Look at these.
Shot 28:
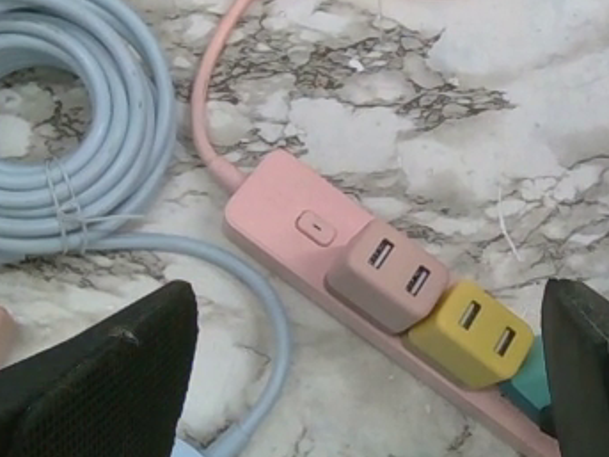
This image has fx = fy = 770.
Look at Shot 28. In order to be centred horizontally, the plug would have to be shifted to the left.
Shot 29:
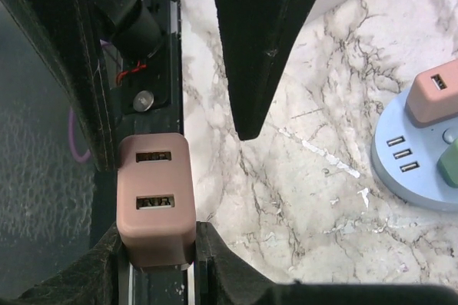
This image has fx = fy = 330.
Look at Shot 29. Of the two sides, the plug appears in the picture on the left.
